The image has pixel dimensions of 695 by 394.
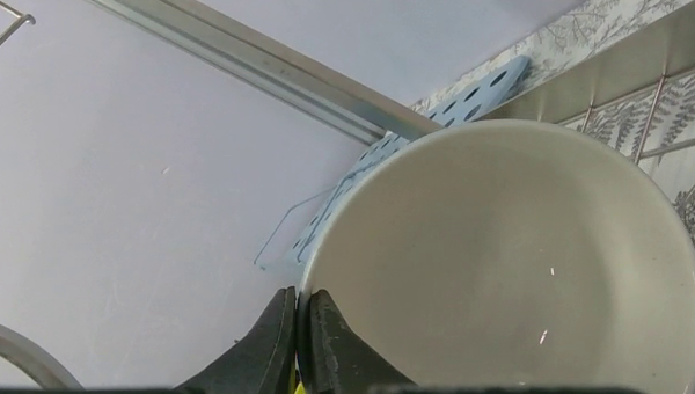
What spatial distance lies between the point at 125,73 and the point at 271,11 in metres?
0.257

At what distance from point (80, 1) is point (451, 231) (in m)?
0.744

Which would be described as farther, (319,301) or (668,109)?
(668,109)

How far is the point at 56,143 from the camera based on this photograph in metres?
0.691

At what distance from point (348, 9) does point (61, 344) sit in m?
0.588

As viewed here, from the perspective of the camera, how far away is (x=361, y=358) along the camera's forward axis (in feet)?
0.285

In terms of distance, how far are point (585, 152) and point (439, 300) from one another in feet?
0.239

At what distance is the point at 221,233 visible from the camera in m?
0.748

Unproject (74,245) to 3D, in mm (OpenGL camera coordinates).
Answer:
(-392, -68, -685)

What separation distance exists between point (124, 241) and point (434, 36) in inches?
19.81

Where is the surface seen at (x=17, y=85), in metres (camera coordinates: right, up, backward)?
(-0.468, 0.159, -0.683)

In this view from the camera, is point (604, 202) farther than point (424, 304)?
No

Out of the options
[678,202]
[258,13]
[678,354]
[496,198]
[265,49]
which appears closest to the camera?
[678,354]

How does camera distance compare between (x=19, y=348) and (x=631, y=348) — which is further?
(x=19, y=348)

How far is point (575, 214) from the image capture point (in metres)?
0.176

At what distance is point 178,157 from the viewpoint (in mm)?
739

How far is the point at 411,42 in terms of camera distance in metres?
0.576

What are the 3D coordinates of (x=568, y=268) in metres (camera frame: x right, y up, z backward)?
(0.079, -0.026, -0.184)

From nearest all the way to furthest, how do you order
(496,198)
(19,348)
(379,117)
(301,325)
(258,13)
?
1. (301,325)
2. (496,198)
3. (19,348)
4. (379,117)
5. (258,13)

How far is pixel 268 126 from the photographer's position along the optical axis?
2.572 ft

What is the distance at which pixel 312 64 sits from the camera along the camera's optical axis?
292 mm

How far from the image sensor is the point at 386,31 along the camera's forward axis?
1.890 feet

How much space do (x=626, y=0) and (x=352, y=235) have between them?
317 millimetres
